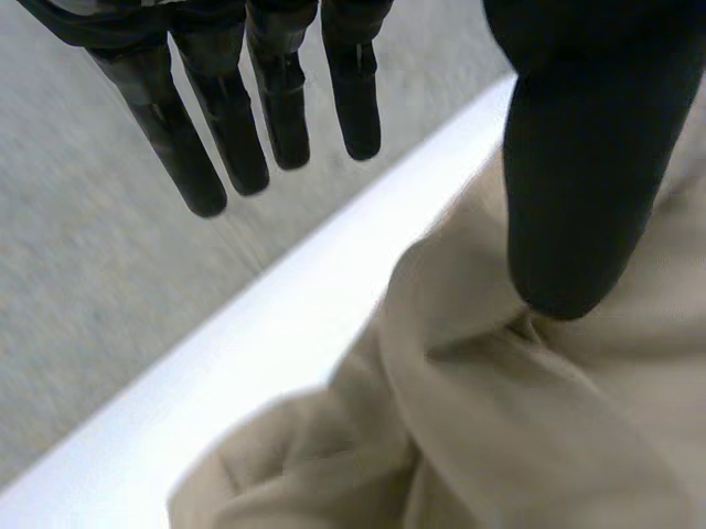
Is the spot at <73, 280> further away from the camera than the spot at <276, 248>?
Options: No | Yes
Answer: No
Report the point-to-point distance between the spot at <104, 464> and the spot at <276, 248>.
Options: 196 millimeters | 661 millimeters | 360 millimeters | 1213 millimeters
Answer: 360 millimeters
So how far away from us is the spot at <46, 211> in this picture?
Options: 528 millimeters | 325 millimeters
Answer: 528 millimeters
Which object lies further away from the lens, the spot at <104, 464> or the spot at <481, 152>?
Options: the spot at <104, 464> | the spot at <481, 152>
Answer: the spot at <481, 152>
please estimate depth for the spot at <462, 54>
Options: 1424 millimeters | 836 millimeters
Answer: 836 millimeters
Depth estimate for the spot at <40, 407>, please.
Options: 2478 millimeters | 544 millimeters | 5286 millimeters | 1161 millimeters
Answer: 544 millimeters
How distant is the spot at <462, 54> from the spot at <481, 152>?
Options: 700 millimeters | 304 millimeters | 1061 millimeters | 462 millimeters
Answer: 304 millimeters
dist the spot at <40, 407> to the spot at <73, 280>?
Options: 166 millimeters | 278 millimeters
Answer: 166 millimeters
